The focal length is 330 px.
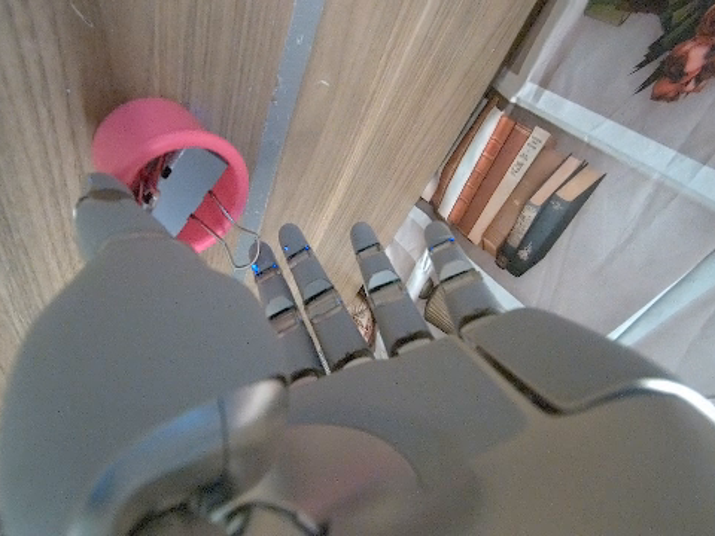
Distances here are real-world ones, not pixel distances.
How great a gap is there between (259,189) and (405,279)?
0.318 m

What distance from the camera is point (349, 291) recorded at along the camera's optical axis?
0.545m

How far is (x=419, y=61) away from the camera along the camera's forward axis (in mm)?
271

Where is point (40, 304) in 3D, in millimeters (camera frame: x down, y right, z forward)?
(20, -193, 177)

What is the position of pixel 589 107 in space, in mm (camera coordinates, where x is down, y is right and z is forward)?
(-125, 194, 317)

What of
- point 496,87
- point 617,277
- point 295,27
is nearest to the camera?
point 295,27

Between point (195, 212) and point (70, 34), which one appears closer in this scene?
point (70, 34)

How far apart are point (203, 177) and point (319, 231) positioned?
19.7cm

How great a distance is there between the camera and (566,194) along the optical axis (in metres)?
0.345

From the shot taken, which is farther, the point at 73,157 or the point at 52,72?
the point at 73,157

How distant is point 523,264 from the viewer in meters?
0.390

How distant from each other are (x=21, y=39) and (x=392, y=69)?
216 mm

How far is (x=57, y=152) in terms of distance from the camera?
0.134 meters

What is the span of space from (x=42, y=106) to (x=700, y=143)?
16.14 inches

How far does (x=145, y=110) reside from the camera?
137 millimetres

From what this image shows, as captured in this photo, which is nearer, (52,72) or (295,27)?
(52,72)

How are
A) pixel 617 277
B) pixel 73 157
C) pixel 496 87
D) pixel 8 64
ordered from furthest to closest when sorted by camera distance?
pixel 496 87 > pixel 617 277 > pixel 73 157 > pixel 8 64

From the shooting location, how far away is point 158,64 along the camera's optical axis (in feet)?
0.465

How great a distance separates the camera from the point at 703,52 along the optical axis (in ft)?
0.882

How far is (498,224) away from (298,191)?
237mm

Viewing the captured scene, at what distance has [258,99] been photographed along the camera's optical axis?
0.190 m

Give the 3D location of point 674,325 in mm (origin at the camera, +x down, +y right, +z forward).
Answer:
(46, 266, 323)

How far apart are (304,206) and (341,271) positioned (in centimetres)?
17.9
